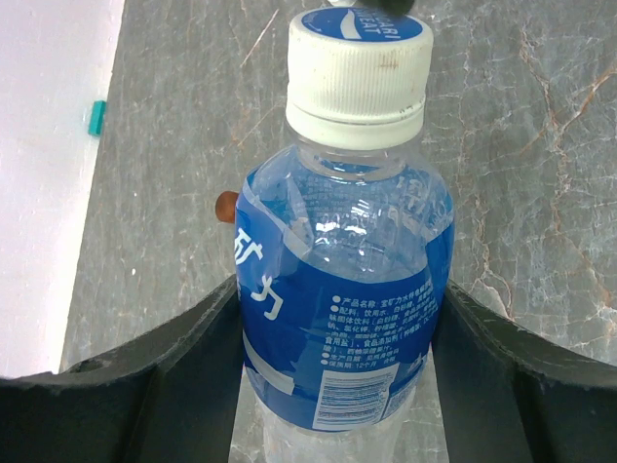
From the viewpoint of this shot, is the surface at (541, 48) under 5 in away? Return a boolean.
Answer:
False
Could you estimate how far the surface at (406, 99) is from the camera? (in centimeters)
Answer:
8.4 cm
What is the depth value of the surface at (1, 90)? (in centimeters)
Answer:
57.3 cm
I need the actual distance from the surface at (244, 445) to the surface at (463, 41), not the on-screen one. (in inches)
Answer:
14.9 in
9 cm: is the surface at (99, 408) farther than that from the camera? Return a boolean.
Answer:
False
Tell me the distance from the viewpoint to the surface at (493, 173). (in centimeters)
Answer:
27.0 cm
